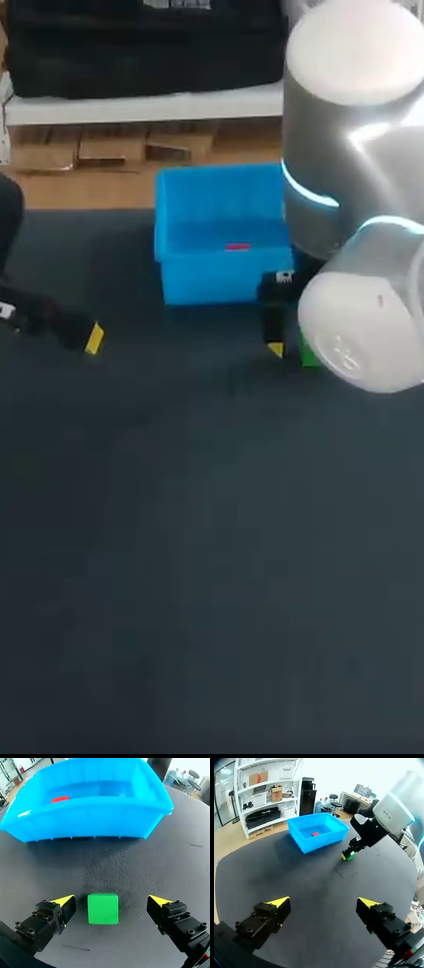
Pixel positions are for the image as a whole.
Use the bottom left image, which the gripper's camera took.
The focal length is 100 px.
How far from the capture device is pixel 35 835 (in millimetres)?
120

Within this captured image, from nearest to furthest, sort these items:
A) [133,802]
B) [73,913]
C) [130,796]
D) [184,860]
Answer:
[133,802] < [73,913] < [184,860] < [130,796]

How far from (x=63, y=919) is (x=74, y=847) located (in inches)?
3.72

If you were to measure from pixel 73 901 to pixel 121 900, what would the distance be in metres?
0.057

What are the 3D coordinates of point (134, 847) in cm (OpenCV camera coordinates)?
(4.0, -2.2, 13.0)

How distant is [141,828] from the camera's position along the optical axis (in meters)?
0.106

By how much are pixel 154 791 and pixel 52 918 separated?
15.2cm

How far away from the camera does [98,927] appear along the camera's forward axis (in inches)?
4.25

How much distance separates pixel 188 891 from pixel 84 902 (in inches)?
6.06

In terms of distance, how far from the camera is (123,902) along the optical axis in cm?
11.4

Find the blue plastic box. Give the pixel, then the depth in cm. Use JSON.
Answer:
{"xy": [87, 828], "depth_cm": 11.2}

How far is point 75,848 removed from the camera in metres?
0.135

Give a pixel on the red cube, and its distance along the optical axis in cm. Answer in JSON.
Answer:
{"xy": [59, 799], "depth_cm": 12.1}

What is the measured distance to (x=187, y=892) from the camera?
0.109 metres

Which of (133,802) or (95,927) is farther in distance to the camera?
(95,927)

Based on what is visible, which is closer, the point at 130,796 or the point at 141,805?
the point at 141,805

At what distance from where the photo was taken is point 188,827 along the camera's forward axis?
0.135 m

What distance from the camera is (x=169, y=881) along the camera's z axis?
0.116m

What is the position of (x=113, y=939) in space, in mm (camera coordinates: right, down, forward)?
(8, 101, 102)

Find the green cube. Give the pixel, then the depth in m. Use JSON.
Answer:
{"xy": [103, 909], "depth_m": 0.088}
